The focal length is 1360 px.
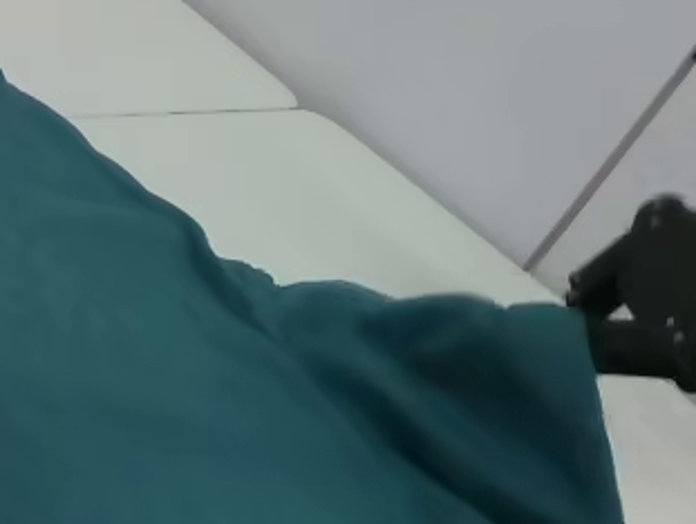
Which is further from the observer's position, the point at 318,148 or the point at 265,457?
the point at 318,148

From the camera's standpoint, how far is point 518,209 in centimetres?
89.0

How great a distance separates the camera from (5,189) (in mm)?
553

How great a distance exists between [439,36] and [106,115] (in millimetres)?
276

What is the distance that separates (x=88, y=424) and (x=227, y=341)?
0.382 feet

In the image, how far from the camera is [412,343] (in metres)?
0.578

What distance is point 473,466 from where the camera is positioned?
54.4cm

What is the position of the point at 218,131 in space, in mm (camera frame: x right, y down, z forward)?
(-74, -75, 780)

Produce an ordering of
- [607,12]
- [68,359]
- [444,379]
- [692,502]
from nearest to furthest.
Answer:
[68,359]
[444,379]
[692,502]
[607,12]

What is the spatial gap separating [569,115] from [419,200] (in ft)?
0.342

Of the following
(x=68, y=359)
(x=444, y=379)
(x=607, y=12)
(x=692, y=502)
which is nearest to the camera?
(x=68, y=359)

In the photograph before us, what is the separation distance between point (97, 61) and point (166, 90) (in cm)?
4.7

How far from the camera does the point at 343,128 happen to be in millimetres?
935

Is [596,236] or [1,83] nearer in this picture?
[1,83]

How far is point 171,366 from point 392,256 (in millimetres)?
280

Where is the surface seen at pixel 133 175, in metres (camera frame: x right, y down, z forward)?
(-0.104, -0.042, 0.655)

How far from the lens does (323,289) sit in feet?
2.034

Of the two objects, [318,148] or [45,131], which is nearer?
[45,131]

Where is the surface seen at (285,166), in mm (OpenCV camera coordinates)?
(-36, -55, 794)

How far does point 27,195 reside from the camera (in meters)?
0.560

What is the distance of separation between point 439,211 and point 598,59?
0.437ft

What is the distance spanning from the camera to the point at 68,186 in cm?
59.0

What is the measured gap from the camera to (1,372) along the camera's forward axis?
0.440 meters
